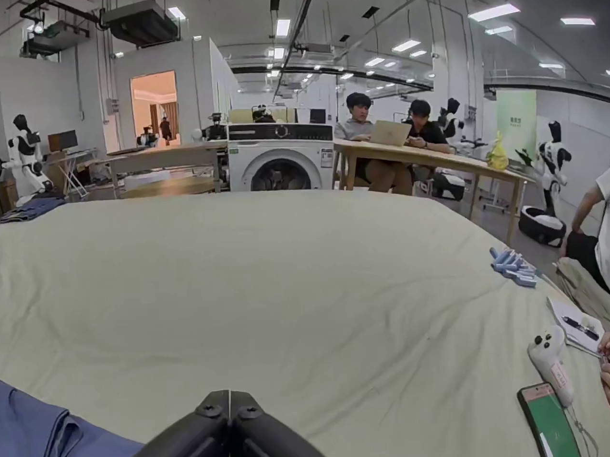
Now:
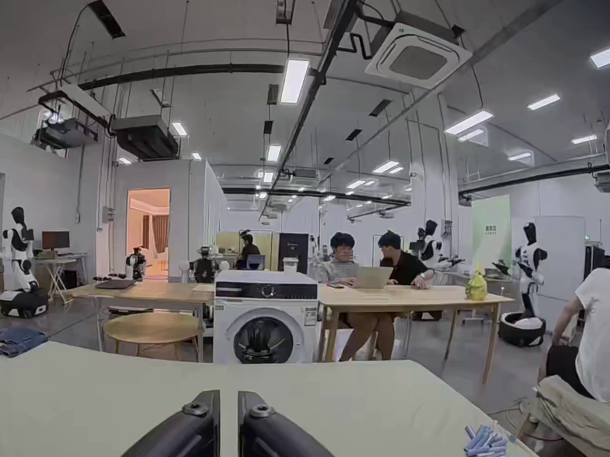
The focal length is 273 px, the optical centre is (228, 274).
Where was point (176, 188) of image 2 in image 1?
[180, 70]
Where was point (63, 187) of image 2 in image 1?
[61, 90]
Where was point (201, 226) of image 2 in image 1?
[211, 103]
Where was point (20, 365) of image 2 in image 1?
[40, 227]
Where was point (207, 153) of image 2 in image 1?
[210, 34]
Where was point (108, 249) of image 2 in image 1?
[118, 139]
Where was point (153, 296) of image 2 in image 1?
[165, 151]
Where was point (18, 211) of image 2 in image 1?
[20, 118]
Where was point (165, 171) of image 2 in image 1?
[166, 55]
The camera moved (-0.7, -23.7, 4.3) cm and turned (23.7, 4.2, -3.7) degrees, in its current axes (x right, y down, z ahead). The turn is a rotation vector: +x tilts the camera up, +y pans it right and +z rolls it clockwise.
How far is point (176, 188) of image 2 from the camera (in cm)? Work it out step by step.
Same point in image 1: (180, 70)
Lens distortion: too large to triangulate
Depth ≈ 623.4 cm
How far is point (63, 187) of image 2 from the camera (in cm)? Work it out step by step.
Same point in image 1: (61, 90)
Lens distortion: too large to triangulate
Depth ≈ 526.8 cm
